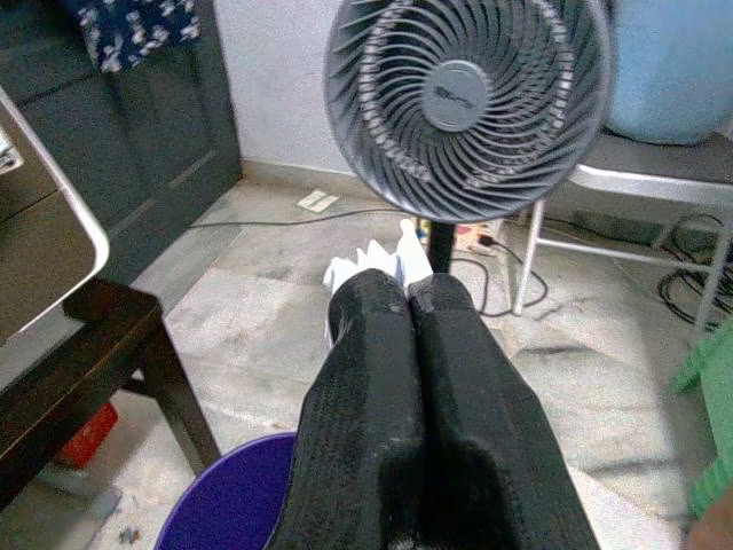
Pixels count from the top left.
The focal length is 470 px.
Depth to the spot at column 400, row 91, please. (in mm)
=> ~434 millimetres
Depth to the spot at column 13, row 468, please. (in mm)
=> ~440 millimetres
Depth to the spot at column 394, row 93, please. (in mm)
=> ~436 millimetres
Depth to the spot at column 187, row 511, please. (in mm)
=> ~516 millimetres
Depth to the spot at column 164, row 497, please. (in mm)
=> ~808 millimetres
